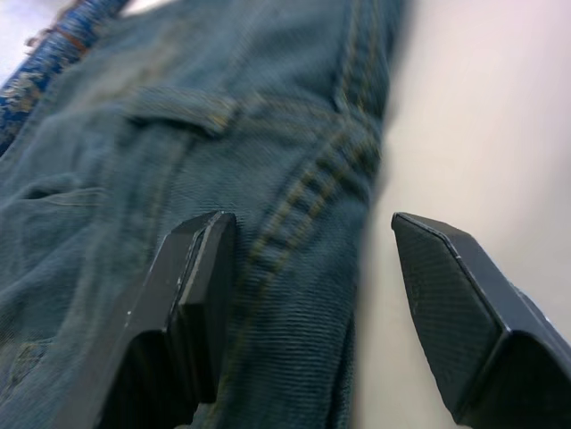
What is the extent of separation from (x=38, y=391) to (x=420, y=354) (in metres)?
0.113

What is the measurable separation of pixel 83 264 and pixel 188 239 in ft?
0.253

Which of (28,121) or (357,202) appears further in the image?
(28,121)

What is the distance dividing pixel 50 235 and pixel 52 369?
67 millimetres

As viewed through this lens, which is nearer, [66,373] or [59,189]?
[66,373]

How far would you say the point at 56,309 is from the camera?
0.129 metres

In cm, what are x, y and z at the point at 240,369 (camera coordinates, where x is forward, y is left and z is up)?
(8.6, 1.1, -3.9)

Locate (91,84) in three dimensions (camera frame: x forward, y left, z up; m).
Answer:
(0.264, 0.147, 0.097)

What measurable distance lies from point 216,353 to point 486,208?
80 millimetres

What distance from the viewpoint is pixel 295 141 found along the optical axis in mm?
108

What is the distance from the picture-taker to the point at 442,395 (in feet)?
0.226

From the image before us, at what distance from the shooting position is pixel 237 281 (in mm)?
94

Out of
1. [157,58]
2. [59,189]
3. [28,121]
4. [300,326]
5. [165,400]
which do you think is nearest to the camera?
[165,400]

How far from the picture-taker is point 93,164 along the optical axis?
6.43 inches

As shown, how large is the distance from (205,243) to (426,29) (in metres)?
0.126

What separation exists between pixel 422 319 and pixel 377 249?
0.077 ft

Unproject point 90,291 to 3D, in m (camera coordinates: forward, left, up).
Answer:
(0.113, 0.063, -0.026)

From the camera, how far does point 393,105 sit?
0.126 meters

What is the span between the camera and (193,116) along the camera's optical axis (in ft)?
0.390

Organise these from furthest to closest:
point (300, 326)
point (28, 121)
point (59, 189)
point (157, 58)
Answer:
point (28, 121) > point (157, 58) > point (59, 189) > point (300, 326)

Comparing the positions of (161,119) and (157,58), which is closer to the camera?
(161,119)

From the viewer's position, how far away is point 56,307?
0.130m

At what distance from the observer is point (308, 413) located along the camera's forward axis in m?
0.078
